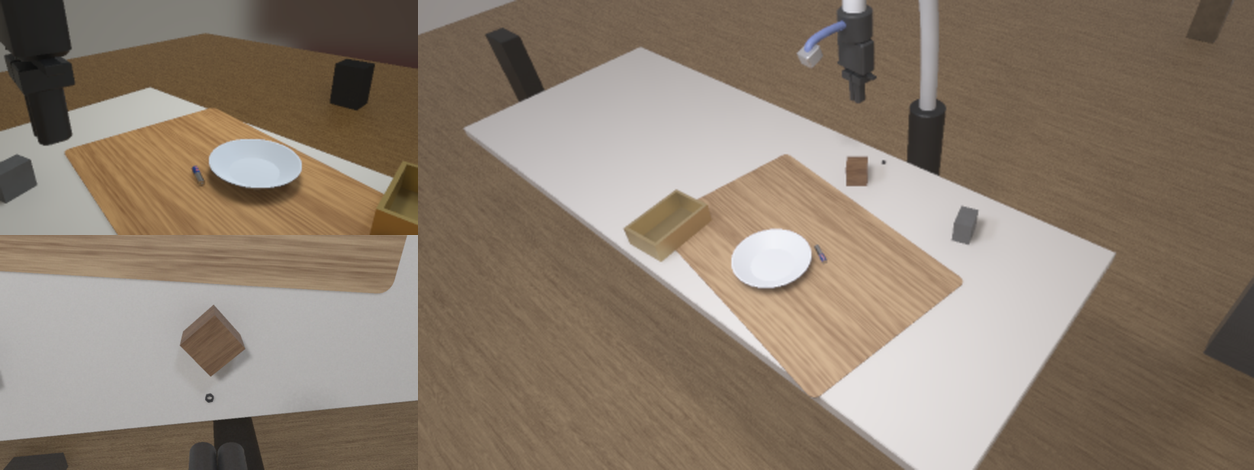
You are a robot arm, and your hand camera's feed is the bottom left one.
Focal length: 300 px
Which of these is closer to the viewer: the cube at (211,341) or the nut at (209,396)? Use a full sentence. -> Out of the cube at (211,341) and the nut at (209,396), closest to the camera is the cube.
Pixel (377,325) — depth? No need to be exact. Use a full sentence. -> From the viewpoint of this photo, pixel (377,325) is 33 centimeters away.
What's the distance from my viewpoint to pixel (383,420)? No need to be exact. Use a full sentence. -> The depth of pixel (383,420) is 144 centimeters.
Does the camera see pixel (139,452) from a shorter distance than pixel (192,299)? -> No
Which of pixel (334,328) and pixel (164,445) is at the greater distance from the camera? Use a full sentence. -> Between pixel (334,328) and pixel (164,445), the one lying at greater depth is pixel (164,445).
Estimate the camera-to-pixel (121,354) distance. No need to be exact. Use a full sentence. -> Along the camera's viewing axis, pixel (121,354) is 34 centimeters out.
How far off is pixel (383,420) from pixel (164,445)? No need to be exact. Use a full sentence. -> Measured point to point, pixel (164,445) and pixel (383,420) are 106 centimeters apart.
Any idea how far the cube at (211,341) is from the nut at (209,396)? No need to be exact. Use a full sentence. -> The vector from the cube at (211,341) to the nut at (209,396) has a length of 9 centimeters.
